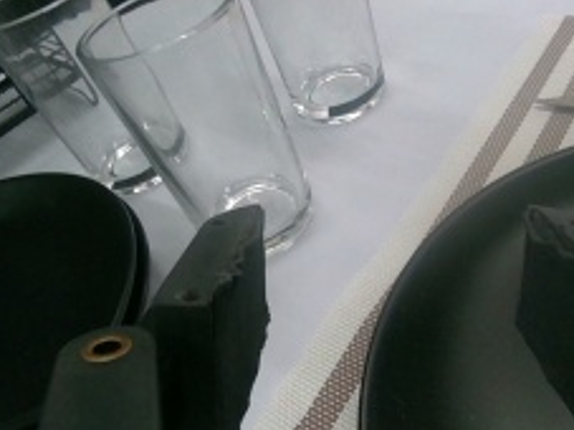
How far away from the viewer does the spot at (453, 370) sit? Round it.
about 17cm
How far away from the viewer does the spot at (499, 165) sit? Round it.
about 25cm
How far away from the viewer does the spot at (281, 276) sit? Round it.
about 24cm
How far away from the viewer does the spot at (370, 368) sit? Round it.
about 17cm
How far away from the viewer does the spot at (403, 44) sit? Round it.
about 35cm
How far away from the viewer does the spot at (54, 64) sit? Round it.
about 27cm
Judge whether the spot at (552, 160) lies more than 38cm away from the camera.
no
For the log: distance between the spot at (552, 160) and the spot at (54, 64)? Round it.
about 23cm
